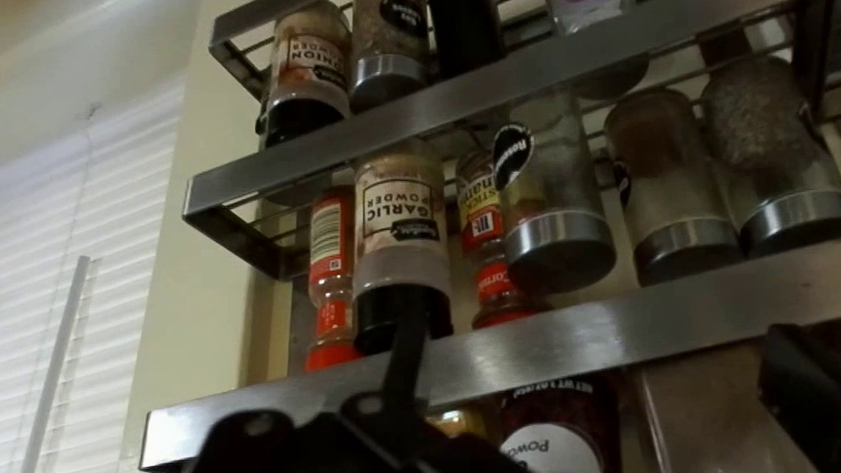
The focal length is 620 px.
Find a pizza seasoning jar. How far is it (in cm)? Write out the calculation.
Location: (390, 42)
Opposite edges: (352, 41), (428, 43)
Size in the image = sqrt((428 - 352)^2 + (43 - 41)^2) = 76 px
Real size ≈ 4.0 cm
Depth = focal length * real size / size in the image = 620 * 4.0 / 76 = 32.6 cm
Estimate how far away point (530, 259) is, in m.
0.239
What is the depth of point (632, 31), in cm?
25.3
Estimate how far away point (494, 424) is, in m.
0.231
